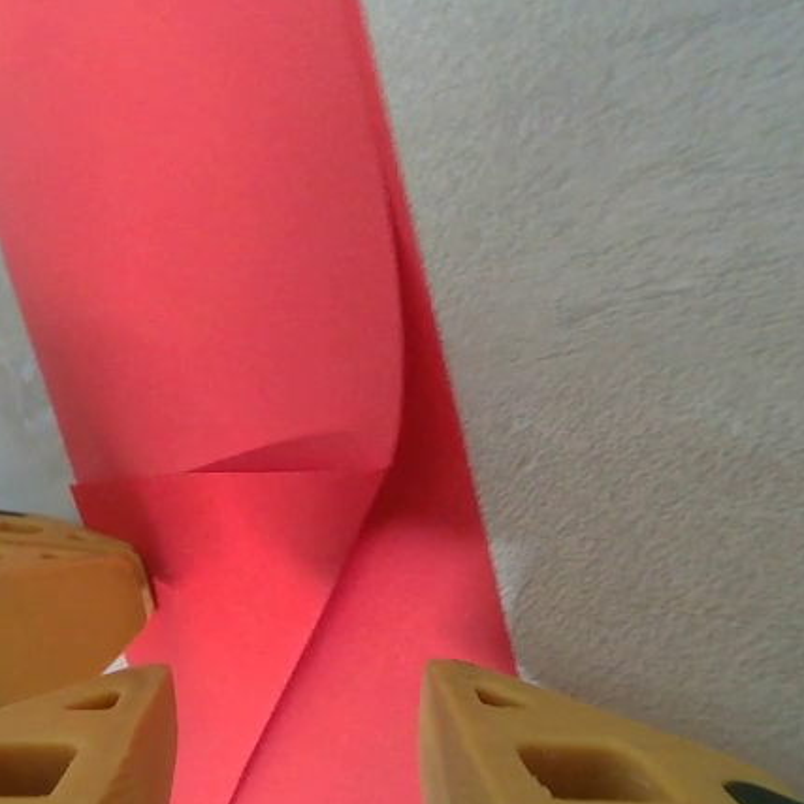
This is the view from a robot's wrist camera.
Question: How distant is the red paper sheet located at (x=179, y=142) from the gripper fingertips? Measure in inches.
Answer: About 3.2 in straight-line.

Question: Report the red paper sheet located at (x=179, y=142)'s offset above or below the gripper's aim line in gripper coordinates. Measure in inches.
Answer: It's 2.4 in up.

